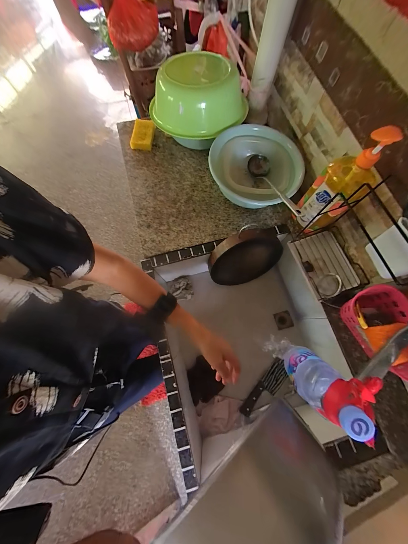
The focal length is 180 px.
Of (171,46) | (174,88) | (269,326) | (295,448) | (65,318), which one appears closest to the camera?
(65,318)

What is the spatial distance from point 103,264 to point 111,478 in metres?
1.29

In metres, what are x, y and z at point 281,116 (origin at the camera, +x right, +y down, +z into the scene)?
(0.297, -0.598, 0.708)

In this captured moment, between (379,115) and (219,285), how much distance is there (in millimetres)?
634

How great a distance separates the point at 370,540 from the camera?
0.35 meters

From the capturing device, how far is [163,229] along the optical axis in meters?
0.62

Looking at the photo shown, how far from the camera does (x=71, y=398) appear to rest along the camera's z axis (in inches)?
8.35

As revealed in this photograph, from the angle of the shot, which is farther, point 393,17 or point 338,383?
point 393,17

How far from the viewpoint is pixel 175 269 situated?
25.50 inches

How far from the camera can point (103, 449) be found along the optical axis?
0.98 metres

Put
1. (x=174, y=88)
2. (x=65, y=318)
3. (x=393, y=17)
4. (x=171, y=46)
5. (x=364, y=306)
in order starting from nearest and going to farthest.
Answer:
(x=65, y=318), (x=393, y=17), (x=364, y=306), (x=174, y=88), (x=171, y=46)

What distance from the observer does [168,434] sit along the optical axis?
1.01 meters

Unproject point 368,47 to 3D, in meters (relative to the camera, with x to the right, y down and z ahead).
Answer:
(0.313, -0.428, 0.351)

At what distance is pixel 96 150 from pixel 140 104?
2.624 feet

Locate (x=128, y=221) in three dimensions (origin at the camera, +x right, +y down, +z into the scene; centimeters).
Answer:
(-55.8, -37.3, 136.9)

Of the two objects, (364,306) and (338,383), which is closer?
(338,383)

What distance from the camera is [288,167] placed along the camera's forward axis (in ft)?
2.16

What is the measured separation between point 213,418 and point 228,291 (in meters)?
0.45

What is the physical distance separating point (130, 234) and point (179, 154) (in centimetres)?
80.8

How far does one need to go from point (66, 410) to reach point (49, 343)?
0.285 ft

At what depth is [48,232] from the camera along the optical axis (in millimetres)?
198

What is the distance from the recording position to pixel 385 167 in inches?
15.80
